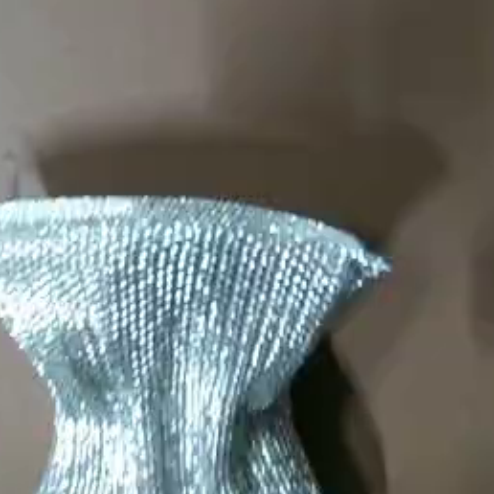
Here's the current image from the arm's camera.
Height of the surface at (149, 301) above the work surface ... 1 in
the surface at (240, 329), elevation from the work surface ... 1 in
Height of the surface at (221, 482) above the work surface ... 1 in
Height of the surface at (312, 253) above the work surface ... 1 in
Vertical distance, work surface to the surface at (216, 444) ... 1 in
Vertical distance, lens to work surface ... 6 in
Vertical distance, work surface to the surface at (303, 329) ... 1 in
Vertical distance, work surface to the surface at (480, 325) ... 0 in
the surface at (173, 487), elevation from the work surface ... 1 in
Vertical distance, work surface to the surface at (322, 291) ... 1 in
